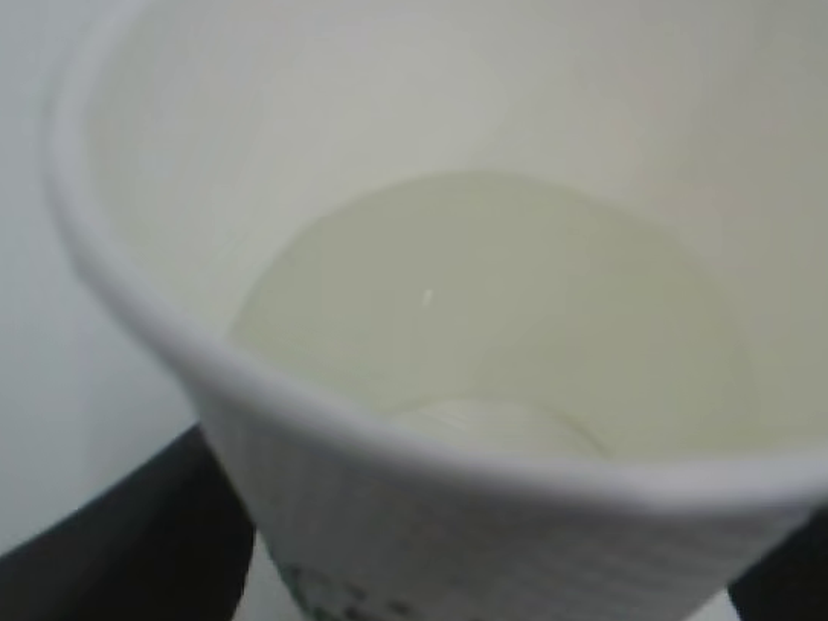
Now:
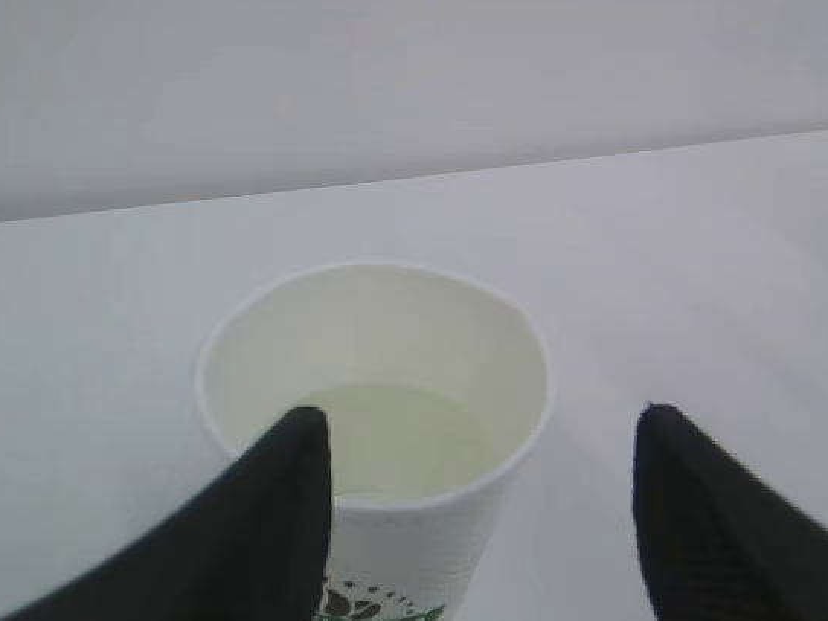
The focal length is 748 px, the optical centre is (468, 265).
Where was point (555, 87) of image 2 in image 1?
out of view
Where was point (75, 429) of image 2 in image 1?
[47, 262]
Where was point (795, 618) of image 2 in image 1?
on the gripper
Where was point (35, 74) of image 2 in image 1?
out of view
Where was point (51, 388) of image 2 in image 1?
[17, 202]
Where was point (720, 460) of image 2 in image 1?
on the gripper
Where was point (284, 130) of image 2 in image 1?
out of view
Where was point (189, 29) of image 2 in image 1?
out of view
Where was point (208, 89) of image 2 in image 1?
out of view
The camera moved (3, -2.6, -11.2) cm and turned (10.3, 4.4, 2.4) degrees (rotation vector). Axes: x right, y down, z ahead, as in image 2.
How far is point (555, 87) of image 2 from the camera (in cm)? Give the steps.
Match in image 1: out of view, so can't triangulate
Depth by eye: about 55.0 cm
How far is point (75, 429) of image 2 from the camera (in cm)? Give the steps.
Match in image 1: (47, 262)
Lens distortion: small
Corrected for the turn = (47, 262) rotated by (-10.3, -4.4, -2.4) degrees = (-38, 421)
Disparity in x = -38 - 75 = -113 px
Pixels from centre = -38 - 468 = -506 px
Depth = (focal length * move right - pixels from centre * move ahead) / disparity = (748 * 3 - (-506) * (-11.2)) / (-113) = (2244 - 5667.2) / (-113) = -3423.2 / (-113) = 30.3 cm
